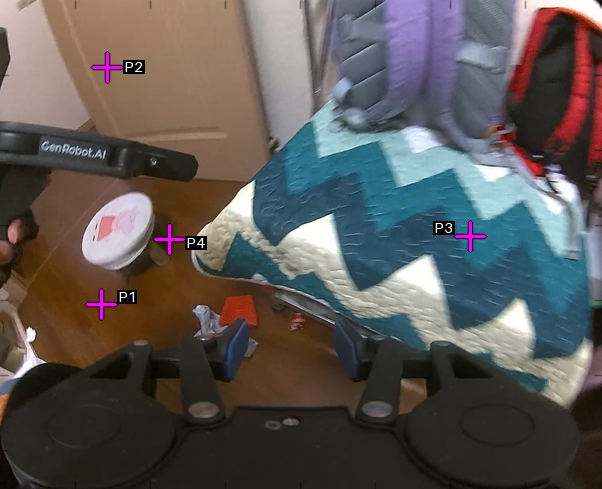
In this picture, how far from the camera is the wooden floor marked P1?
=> 804 mm, roughly.
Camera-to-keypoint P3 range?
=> 369 mm from the camera.
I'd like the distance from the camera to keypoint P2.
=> Approximately 695 mm.
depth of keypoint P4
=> I'd estimate 934 mm.
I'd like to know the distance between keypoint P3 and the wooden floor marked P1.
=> Straight line: 1029 mm.
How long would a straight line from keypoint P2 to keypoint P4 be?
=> 664 mm
